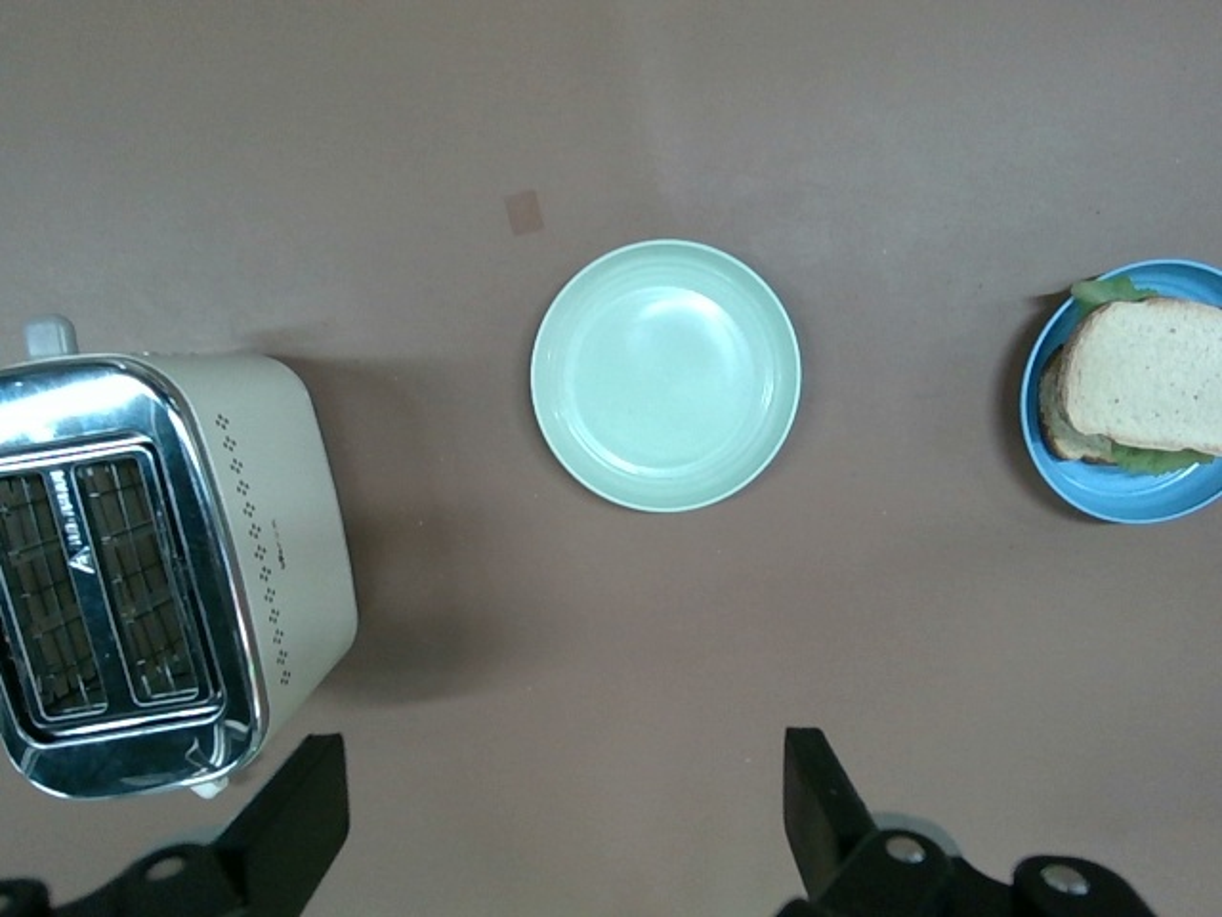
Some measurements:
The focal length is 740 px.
please estimate depth for the toaster @ <180, 602>
Answer in metres. Digits only.
Answer: 0.405
Width across the mint-green plate @ <669, 363>, please. Answer in metres. Digits only.
Answer: 0.200
I'd like the distance from the camera to the mint-green plate @ <669, 363>. Answer in metres. Digits only.
Answer: 0.560
